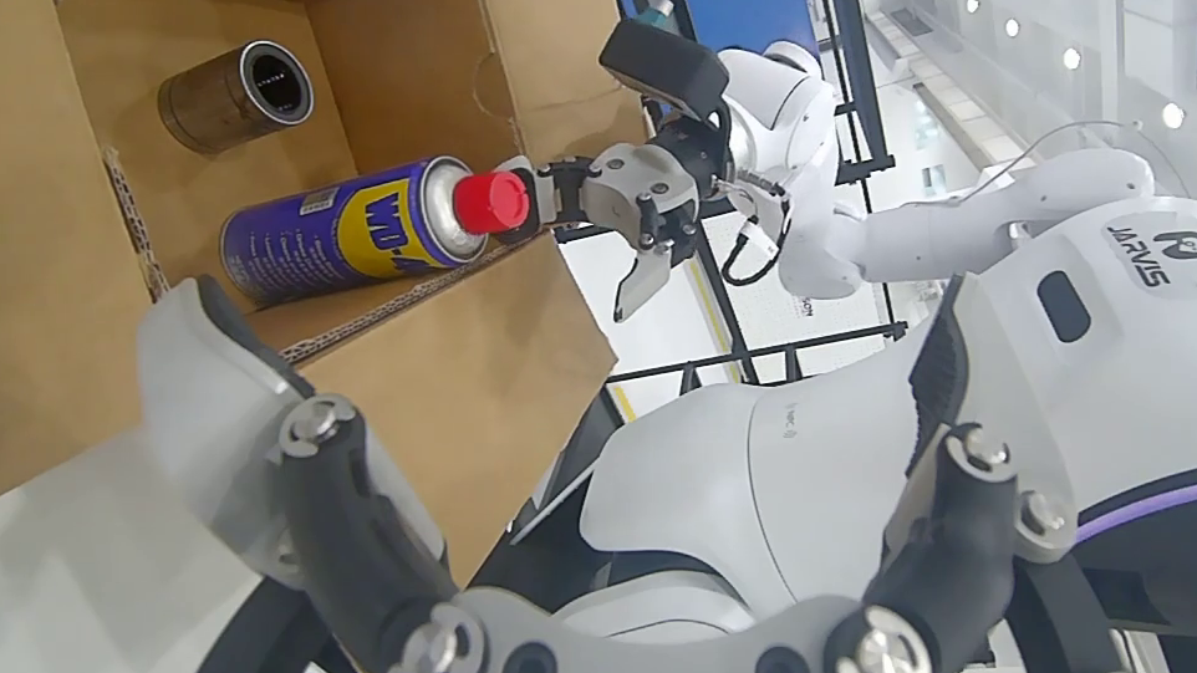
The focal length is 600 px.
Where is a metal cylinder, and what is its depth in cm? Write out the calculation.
Position in the image: (253, 91)
Edge pixels: (164, 122), (306, 71)
Size in pixels = sqrt((306 - 164)^2 + (122 - 71)^2) = 151 px
Physical size ≈ 8.5 cm
Depth = focal length * physical size / size in pixels = 600 * 8.5 / 151 = 33.8 cm
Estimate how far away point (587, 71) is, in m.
0.502
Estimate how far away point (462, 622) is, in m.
0.060
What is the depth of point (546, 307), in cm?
41.2
